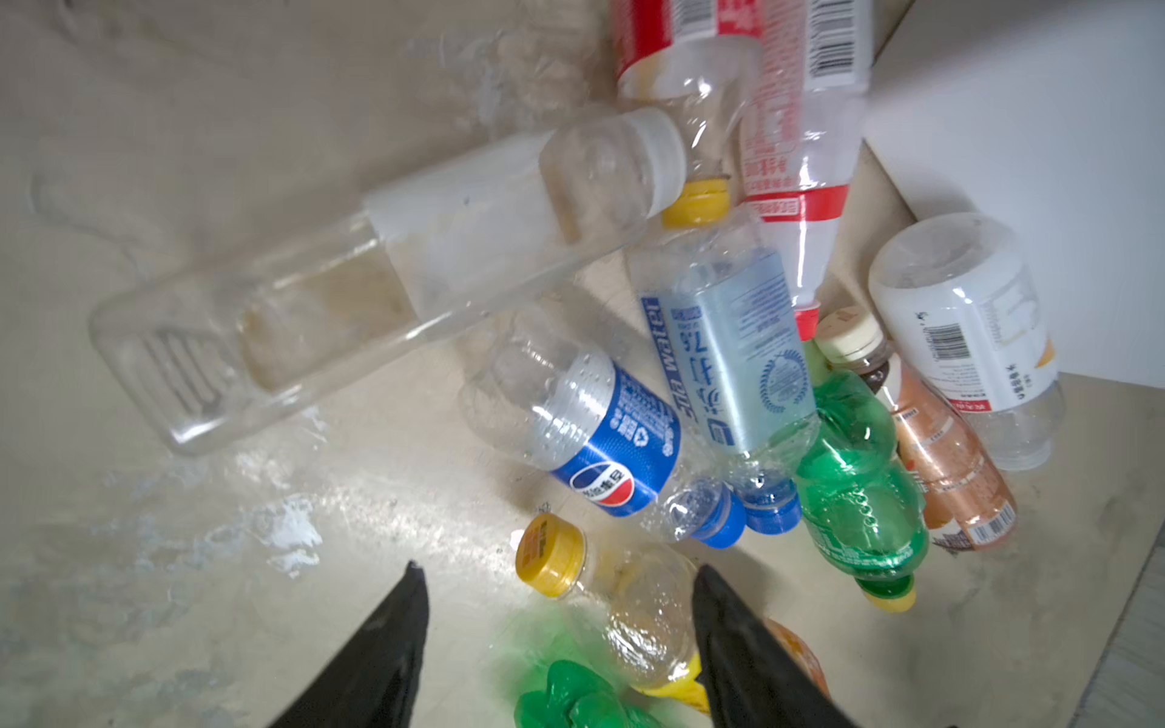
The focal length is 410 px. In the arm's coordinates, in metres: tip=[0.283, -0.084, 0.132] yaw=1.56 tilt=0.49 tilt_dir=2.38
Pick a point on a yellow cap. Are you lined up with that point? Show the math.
Yellow cap: at (552, 549)
Spot straight below the gripper: (485, 435)
Error right in the picture ≈ 0.021 m
Error up in the picture ≈ -0.037 m
Picture right, in the arm's axes = (cos(yaw), sin(yaw)) = (cos(1.56), sin(1.56)) = (0.011, 1.000)
Picture up, in the arm's axes = (-sin(yaw), cos(yaw)) = (-1.000, 0.011)
Move = error right · picture right + error up · picture up = 0.021 · (0.011, 1.000) + (-0.037) · (-1.000, 0.011) = (0.037, 0.021) m
Goal = tip + move = (0.283, -0.084) + (0.037, 0.021) = (0.320, -0.063) m
Length of the move = √(0.037² + 0.021²) = 0.043 m
Lined up (within 0.02 m)? 0.043 ≥ 0.02, so no
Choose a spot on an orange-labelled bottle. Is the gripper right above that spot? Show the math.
Orange-labelled bottle: at (968, 514)
Spot straight below the gripper: (485, 435)
Error right in the picture ≈ 0.277 m
Error up in the picture ≈ -0.057 m
Picture right, in the arm's axes = (cos(yaw), sin(yaw)) = (cos(1.56), sin(1.56)) = (0.011, 1.000)
Picture up, in the arm's axes = (-sin(yaw), cos(yaw)) = (-1.000, 0.011)
Move = error right · picture right + error up · picture up = 0.277 · (0.011, 1.000) + (-0.057) · (-1.000, 0.011) = (0.060, 0.276) m
Goal = tip + move = (0.283, -0.084) + (0.060, 0.276) = (0.343, 0.192) m
Length of the move = √(0.060² + 0.276²) = 0.282 m
Lined up (within 0.02 m)? 0.282 ≥ 0.02, so no
